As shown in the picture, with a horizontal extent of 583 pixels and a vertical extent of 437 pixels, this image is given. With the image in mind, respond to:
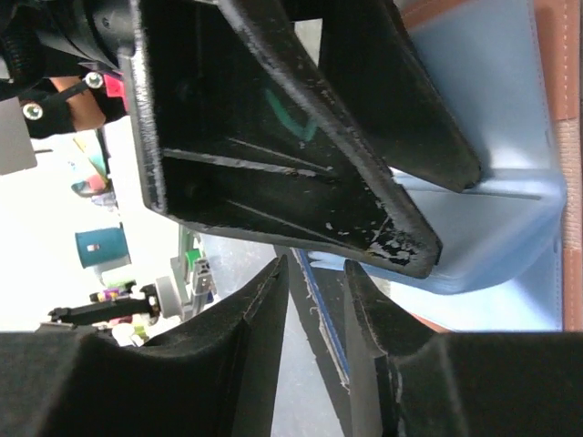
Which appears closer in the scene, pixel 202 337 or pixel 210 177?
pixel 202 337

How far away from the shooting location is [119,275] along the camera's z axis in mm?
2653

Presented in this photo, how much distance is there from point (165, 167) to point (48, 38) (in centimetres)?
9.4

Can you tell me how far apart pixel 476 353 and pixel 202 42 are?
0.101 meters

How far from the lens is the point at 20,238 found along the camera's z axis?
8.529 feet

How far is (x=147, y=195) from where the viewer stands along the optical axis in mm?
118

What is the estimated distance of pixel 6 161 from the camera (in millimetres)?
905

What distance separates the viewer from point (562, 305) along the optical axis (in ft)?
0.439

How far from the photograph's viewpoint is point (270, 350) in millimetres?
104

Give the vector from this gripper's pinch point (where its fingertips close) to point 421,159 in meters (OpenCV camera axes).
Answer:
(0.044, -0.042, 0.007)

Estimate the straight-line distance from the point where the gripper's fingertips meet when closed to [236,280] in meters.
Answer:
0.458

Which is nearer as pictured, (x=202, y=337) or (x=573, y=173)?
(x=202, y=337)

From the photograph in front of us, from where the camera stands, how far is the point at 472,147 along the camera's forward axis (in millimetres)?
150

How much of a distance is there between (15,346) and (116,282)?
9.323 ft

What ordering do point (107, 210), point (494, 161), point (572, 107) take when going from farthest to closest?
point (107, 210) > point (494, 161) > point (572, 107)

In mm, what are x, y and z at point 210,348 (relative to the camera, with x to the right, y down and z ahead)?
(-13, 21, 65)

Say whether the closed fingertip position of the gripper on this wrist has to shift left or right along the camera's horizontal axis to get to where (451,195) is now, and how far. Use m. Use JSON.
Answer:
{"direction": "right", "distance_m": 0.059}

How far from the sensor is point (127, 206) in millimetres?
2808

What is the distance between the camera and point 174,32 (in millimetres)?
98

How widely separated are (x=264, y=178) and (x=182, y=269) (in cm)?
95.6

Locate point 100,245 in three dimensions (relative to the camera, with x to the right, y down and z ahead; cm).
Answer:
(-118.9, 16.8, 259.4)

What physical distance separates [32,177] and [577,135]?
10.564ft

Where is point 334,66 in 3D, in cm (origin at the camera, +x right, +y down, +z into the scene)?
(1.8, -6.2, 15.8)

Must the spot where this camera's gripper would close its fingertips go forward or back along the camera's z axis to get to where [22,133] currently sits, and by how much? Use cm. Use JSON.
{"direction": "forward", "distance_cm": 80.1}

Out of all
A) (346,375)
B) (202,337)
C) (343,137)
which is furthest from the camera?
(346,375)

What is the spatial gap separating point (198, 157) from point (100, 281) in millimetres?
2801

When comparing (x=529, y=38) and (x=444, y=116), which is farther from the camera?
(x=444, y=116)
